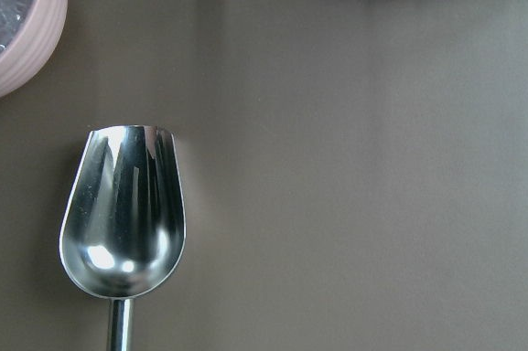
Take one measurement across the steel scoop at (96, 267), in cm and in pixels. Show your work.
Physical size ≈ 8.0 cm
Endpoints: (60, 258), (159, 284)
Apparent size = √((159 - 60)² + (284 - 258)²) = 102 px
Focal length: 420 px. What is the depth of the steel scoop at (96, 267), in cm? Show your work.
Distance from the camera = focal length × physical size / apparent size = 420 × 8.0 / 102 = 32.9 cm
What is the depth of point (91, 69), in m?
0.375
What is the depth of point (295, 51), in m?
0.376
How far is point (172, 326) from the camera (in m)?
0.372
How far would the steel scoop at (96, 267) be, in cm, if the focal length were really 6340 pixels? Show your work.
Distance from the camera = focal length × physical size / apparent size = 6340 × 8.0 / 102 = 497.3 cm
